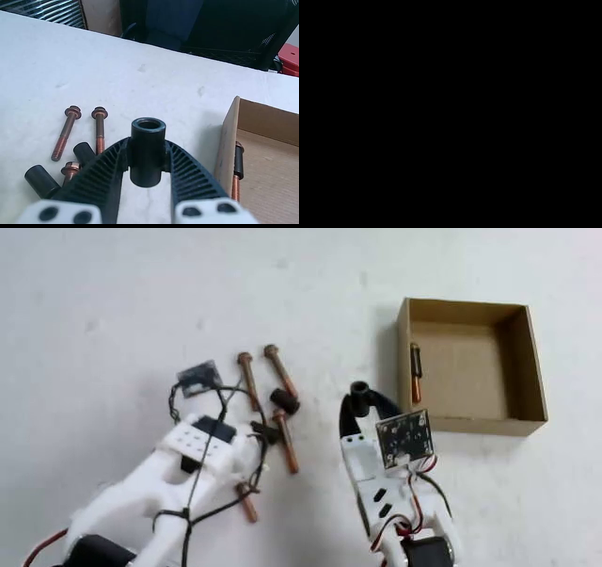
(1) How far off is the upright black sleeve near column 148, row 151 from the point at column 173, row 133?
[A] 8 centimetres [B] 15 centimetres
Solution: B
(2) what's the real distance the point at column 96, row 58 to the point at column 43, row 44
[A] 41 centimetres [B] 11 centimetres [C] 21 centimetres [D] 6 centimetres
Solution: B
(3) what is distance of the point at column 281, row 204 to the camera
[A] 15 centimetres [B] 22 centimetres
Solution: B
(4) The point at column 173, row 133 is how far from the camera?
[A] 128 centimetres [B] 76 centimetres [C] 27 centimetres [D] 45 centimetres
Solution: C
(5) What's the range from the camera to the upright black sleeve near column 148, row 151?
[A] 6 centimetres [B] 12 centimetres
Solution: B
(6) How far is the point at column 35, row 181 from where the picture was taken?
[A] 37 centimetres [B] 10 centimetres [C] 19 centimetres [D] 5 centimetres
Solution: C
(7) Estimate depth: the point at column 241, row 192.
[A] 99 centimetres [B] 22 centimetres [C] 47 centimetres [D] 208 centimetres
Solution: B
